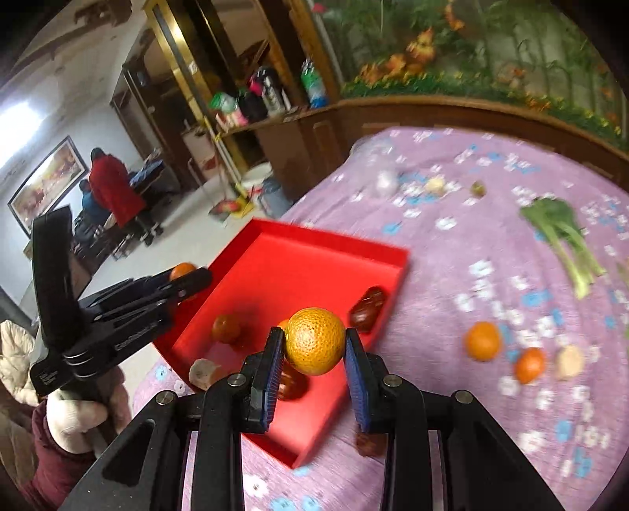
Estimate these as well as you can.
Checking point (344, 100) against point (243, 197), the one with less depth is point (344, 100).
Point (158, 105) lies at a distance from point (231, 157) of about 6.8 ft.
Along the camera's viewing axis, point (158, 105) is 7.6 ft out.
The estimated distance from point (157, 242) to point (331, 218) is 9.5 ft.
